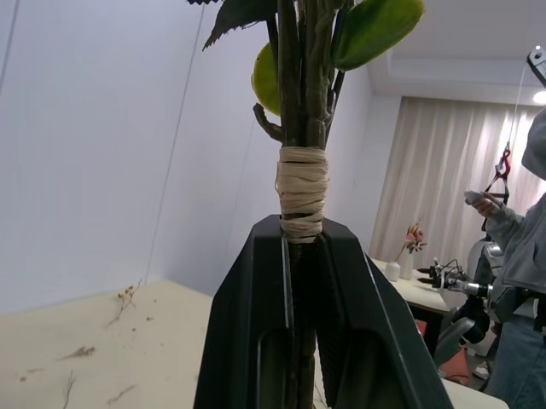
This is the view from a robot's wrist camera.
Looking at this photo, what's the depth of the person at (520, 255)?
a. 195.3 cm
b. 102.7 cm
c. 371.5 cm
b

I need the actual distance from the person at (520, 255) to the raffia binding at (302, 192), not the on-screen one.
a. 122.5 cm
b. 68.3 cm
a

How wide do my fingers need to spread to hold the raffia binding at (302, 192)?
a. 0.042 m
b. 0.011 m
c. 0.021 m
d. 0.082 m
b

